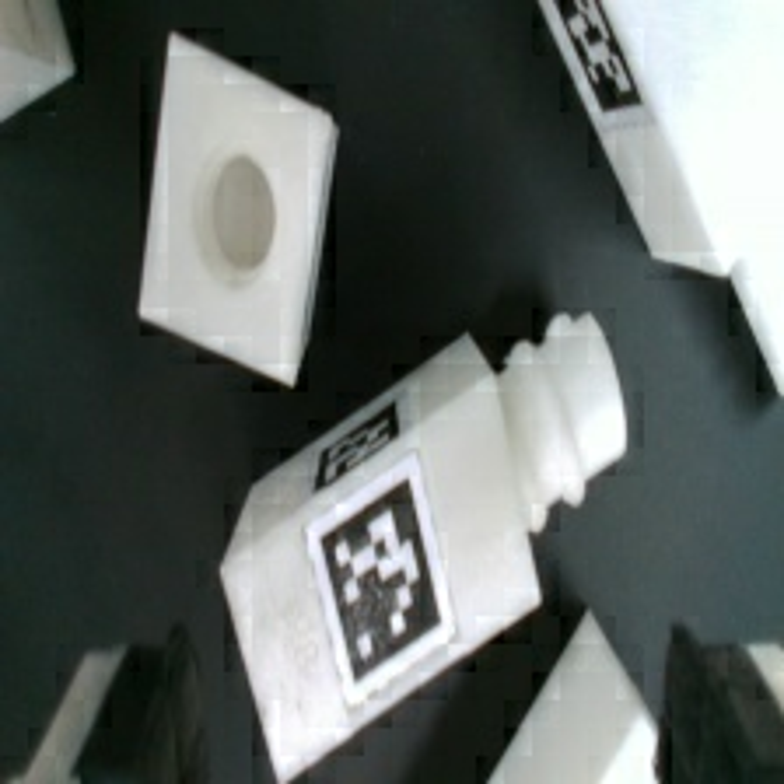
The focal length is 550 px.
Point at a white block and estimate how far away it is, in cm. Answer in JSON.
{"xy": [243, 166], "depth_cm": 11.4}
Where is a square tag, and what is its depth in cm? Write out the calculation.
Position in the image: (379, 572)
Opposite edges: (318, 594), (438, 566)
Size in the image = √((438 - 318)² + (594 - 566)²) = 123 px
Actual size ≈ 2.5 cm
Depth = focal length × actual size / size in the image = 550 × 2.5 / 123 = 11.2 cm
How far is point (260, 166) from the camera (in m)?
0.105
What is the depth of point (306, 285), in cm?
10.8
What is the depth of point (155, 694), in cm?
7.2
